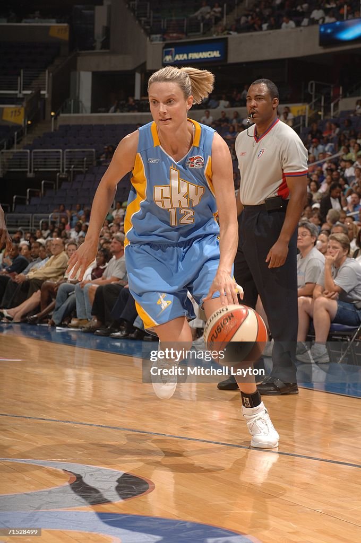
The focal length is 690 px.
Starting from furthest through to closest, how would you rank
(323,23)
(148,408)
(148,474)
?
(323,23) → (148,408) → (148,474)

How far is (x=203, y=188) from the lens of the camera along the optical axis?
3.29 m

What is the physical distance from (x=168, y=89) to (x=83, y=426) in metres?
1.77

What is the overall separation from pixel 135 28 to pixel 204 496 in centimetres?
2611

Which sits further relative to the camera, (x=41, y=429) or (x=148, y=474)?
(x=41, y=429)

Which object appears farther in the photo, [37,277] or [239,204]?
[37,277]

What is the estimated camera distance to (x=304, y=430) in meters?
3.59

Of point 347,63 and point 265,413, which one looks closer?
point 265,413

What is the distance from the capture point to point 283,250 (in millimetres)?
4508

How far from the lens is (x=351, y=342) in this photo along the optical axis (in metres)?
6.14

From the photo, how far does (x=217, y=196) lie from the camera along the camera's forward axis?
10.4 feet

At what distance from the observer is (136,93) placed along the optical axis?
2686cm

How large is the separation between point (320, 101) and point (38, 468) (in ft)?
69.2

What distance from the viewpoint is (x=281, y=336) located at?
4.68 m

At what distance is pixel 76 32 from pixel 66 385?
2686cm

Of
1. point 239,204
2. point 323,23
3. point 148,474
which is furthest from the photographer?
point 323,23

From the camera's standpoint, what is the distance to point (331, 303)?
20.2ft

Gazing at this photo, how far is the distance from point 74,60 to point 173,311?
26489mm

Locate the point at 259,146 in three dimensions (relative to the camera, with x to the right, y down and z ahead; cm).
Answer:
(55, -87, 476)

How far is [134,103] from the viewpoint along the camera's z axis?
25234mm

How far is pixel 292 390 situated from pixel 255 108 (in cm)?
195

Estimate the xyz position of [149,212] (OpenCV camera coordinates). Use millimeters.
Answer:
(-152, -287, 3365)

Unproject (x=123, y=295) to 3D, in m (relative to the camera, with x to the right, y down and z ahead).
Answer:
(-0.70, 0.29, 8.40)
